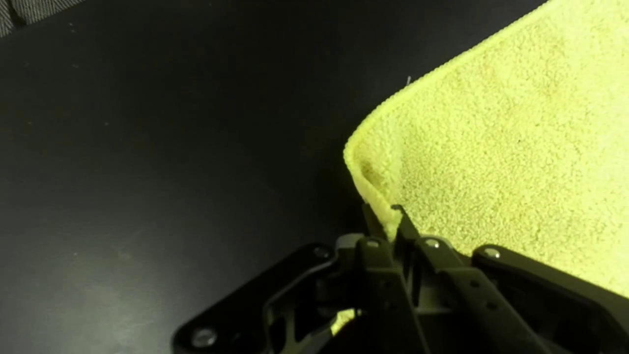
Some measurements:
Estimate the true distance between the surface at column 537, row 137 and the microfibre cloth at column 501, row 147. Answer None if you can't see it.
approximately 1.9cm
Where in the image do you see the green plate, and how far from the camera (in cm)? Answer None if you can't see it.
None
